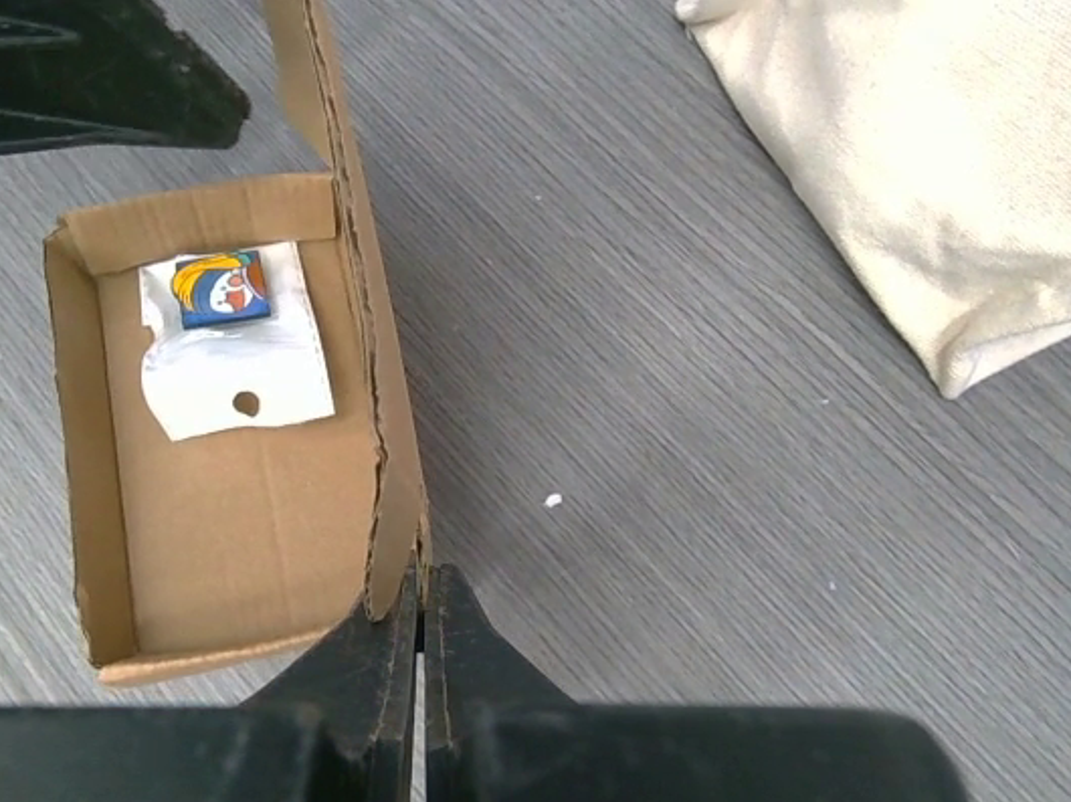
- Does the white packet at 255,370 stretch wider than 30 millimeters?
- Yes.
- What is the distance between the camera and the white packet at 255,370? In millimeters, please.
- 222 millimeters.
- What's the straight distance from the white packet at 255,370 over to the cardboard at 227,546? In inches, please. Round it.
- 2 inches.
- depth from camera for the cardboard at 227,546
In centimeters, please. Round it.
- 22 centimeters.
